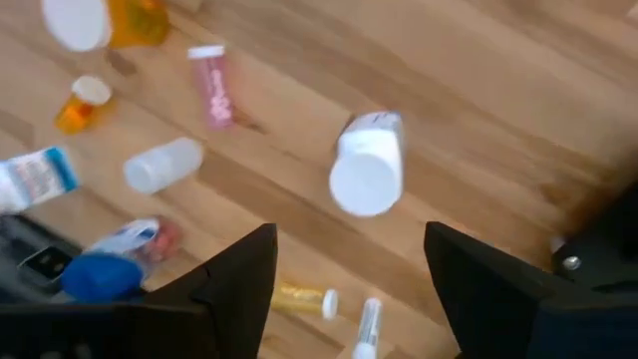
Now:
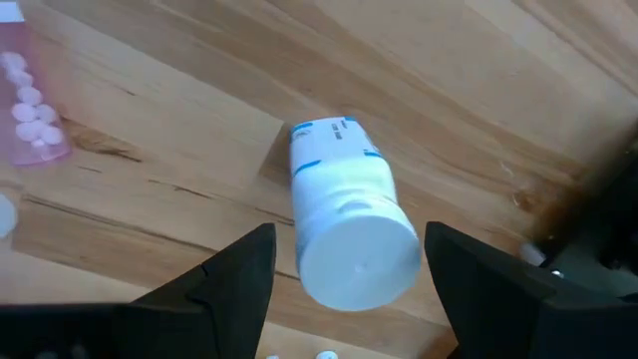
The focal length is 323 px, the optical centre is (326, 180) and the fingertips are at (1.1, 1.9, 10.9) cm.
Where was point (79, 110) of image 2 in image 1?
[240, 101]
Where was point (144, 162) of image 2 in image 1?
[268, 134]
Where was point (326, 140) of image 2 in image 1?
[369, 121]
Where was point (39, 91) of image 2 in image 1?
[224, 90]
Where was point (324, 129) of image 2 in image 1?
[370, 116]
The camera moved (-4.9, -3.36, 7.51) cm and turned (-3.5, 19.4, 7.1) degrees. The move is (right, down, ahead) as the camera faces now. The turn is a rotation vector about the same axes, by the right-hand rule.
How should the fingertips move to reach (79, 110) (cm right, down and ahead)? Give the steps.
Match in image 1: (240, 101)
Lens distortion: small
With the camera's turn undone = (240, 101) rotated by (3.5, -19.4, -7.1) degrees = (89, 85)
Disparity in y = 85 - 110 = -25 px
Pixels from centre = 85 - 180 = -95 px
Depth = (focal length * move down - pixels from centre * move ahead) / disparity = (323 * (-3.36) - (-95) * 7.51) / (-25) = (-1085.28 - (-713.45)) / (-25) = -371.83 / (-25) = 14.9 cm
Right of the camera ≈ -11.5 cm
Down from the camera ≈ -3.3 cm
From the fingertips = (right, down, depth) - fingertips = (-11.5, -3.3, 14.9) - (1.1, 1.9, 10.9) = (-12.6, -5.2, 4.0) cm
Between the fingers? no
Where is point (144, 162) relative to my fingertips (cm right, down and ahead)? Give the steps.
Match in image 1: (268, 134)
Lens distortion: small
With the camera's turn undone = (268, 134) rotated by (3.5, -19.4, -7.1) degrees = (134, 122)
Disparity in y = 122 - 162 = -40 px
Pixels from centre = 122 - 180 = -58 px
Depth = (focal length * move down - pixels from centre * move ahead) / disparity = (323 * (-3.36) - (-58) * 7.51) / (-40) = (-1085.28 - (-435.58)) / (-40) = -649.7 / (-40) = 16.2 cm
Right of the camera = (x - centre x) * depth / focal length = (144 - 326) * 16.2 / 323 = -9.1 cm
Down from the camera = (y - centre y) * depth / focal length = (162 - 180) * 16.2 / 323 = -0.9 cm
From the fingertips = (right, down, depth) - fingertips = (-9.1, -0.9, 16.2) - (1.1, 1.9, 10.9) = (-10.2, -2.8, 5.3) cm
Between the fingers? no
